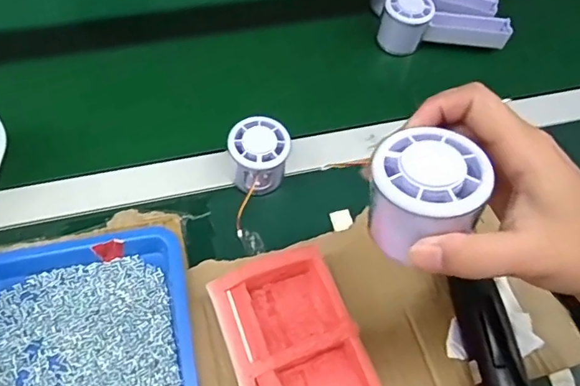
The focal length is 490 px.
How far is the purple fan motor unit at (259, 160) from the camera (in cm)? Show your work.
Opposite edges: (259, 115), (259, 195)
Physical size ≈ 7.8 cm
Size in the image = 195 - 115 = 80 px
Depth = focal length * physical size / size in the image = 490 * 7.8 / 80 = 47.8 cm
